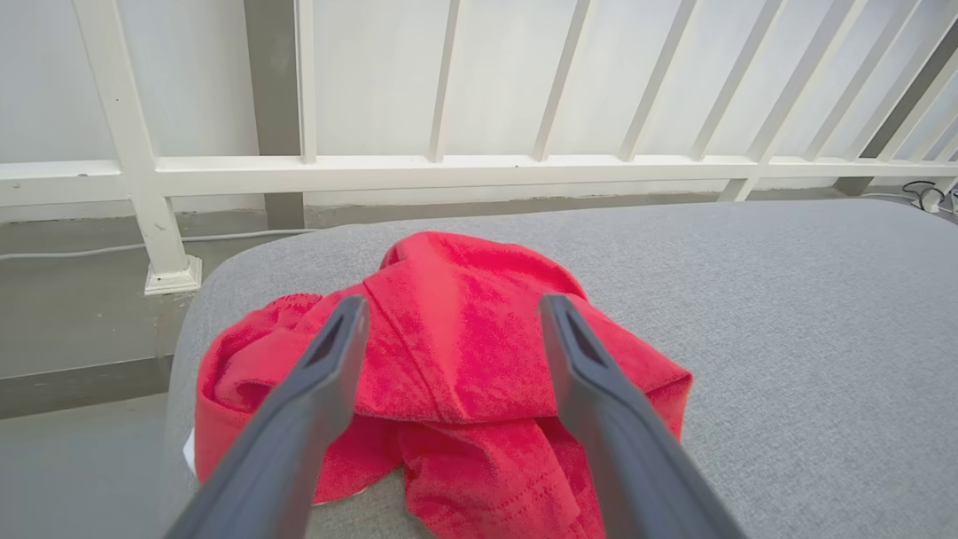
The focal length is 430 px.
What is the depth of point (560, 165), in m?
0.744
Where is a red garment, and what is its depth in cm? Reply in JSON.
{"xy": [455, 419], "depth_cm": 15.6}
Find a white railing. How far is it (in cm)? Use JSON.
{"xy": [144, 178], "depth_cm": 53.0}
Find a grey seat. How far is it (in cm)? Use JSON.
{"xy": [786, 293], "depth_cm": 33.3}
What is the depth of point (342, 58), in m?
0.750
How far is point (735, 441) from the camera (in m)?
0.222
